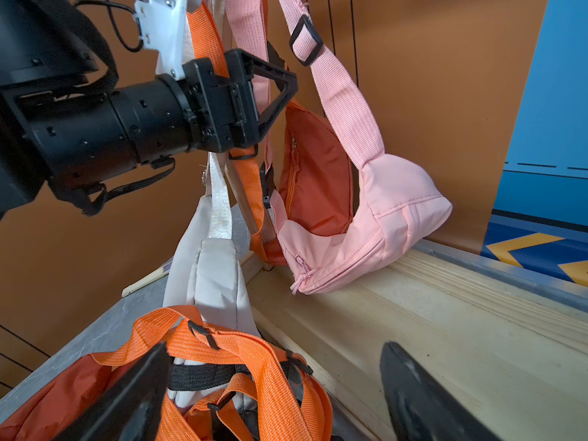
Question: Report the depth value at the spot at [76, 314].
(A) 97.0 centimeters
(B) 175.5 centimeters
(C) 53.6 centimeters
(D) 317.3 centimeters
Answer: (C) 53.6 centimeters

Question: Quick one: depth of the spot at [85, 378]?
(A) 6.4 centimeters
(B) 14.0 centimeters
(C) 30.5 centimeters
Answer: (C) 30.5 centimeters

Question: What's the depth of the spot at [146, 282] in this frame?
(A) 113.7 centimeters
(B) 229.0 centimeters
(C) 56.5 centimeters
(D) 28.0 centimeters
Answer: (C) 56.5 centimeters

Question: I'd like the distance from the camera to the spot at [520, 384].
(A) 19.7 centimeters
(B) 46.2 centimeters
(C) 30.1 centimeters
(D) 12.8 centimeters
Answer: (C) 30.1 centimeters

